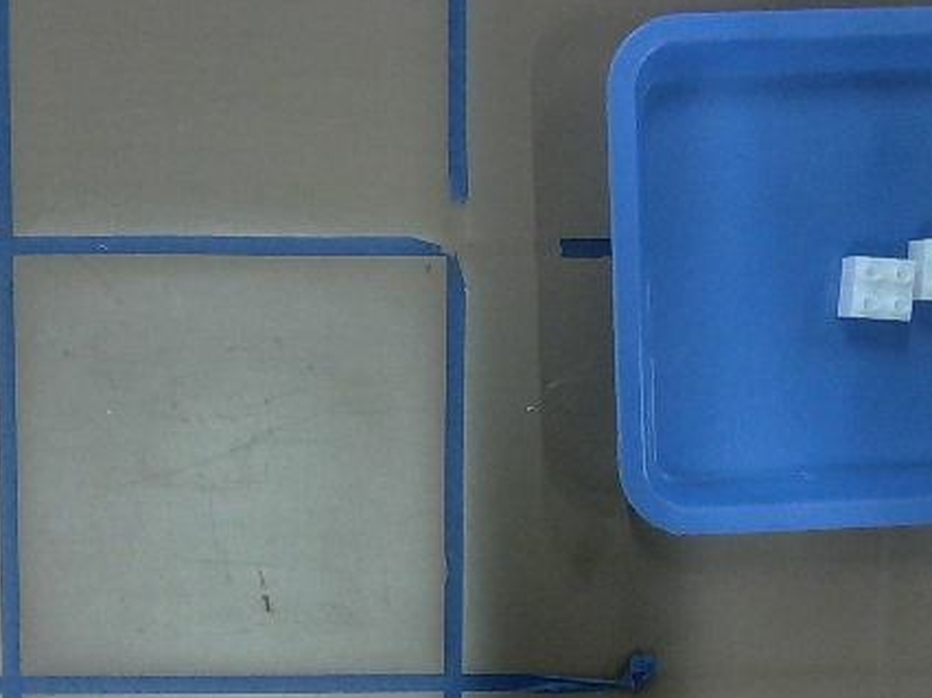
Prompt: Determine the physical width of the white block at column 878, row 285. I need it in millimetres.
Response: I'd say 36 millimetres.

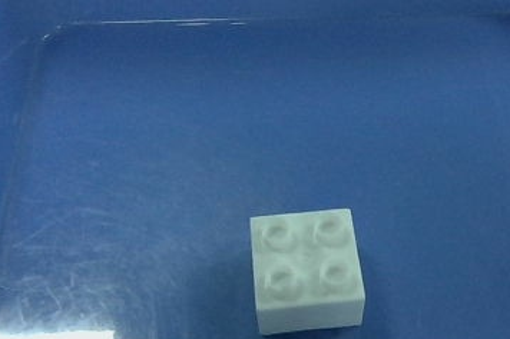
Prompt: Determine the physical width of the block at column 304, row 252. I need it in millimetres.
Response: I'd say 31 millimetres.

